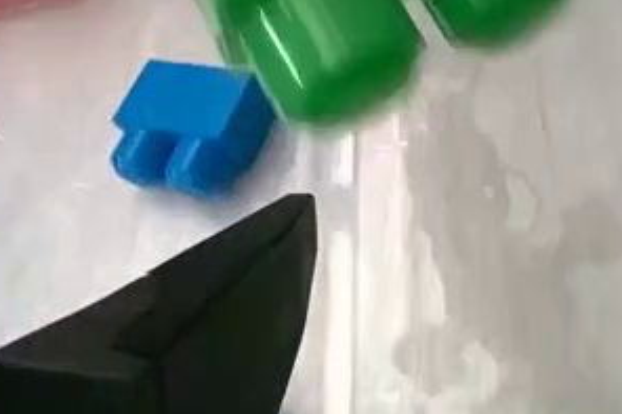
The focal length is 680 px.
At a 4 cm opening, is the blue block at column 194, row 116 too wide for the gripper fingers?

Yes

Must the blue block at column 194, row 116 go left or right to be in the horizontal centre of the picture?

right

